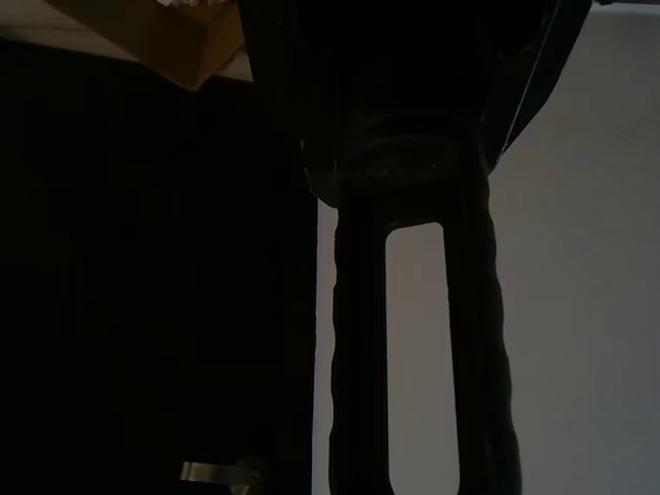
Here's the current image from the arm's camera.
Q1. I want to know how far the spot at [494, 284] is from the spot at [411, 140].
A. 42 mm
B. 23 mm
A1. B

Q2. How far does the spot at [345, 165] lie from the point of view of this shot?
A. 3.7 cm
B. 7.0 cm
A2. B

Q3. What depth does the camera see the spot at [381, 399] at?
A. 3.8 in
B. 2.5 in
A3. B

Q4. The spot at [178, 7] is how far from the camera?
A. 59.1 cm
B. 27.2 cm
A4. A

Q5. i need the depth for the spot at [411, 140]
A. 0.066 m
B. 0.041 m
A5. A

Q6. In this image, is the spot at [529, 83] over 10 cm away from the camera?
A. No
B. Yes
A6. A

